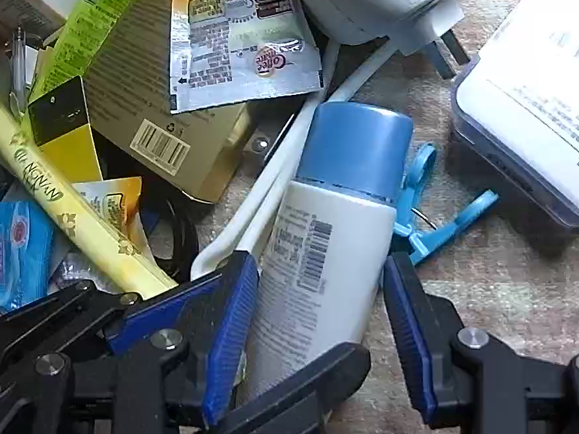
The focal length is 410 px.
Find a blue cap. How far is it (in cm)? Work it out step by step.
Location: (356, 149)
Edges: (308, 136), (404, 160)
Size in pixels = sqrt((404 - 308)^2 + (160 - 136)^2) = 99 px
True size ≈ 3.0 cm
Depth = focal length * true size / size in pixels = 410 * 3.0 / 99 = 12.4 cm
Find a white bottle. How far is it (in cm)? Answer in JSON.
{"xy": [330, 239], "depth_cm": 11.2}
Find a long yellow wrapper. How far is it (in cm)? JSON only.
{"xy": [103, 245], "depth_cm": 14.9}
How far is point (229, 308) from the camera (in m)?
0.09
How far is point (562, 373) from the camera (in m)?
0.07
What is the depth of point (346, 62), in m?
0.17
